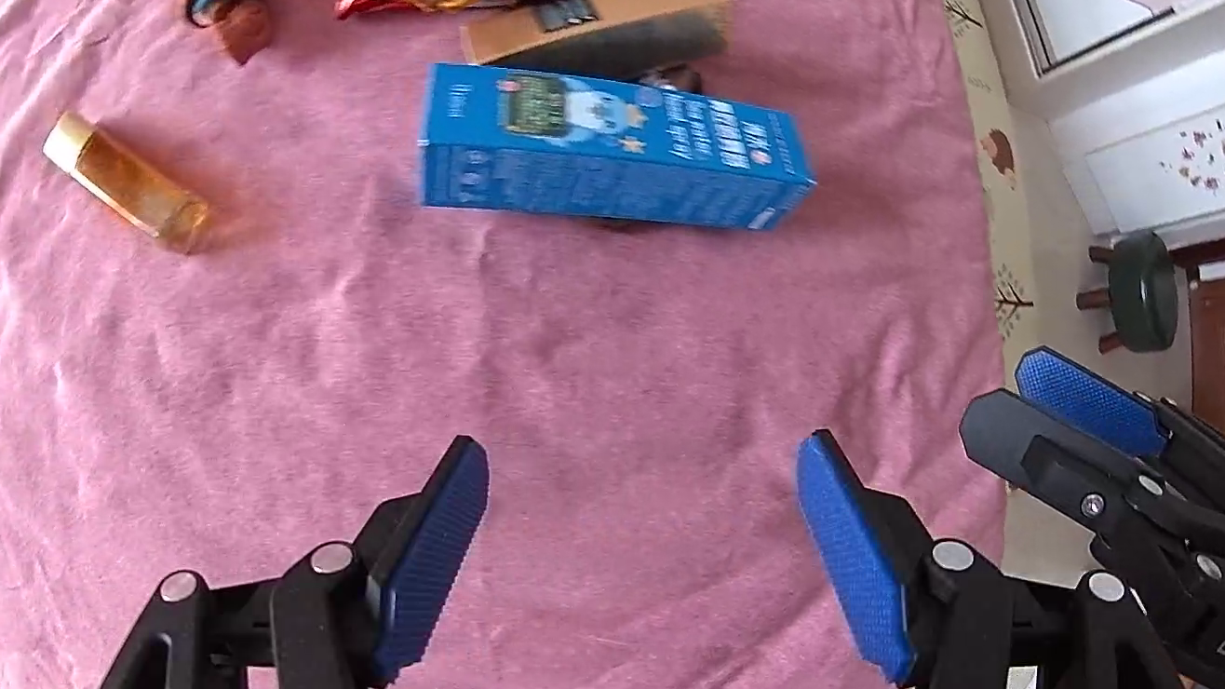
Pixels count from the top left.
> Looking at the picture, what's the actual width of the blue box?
6.0cm
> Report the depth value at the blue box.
20.8cm
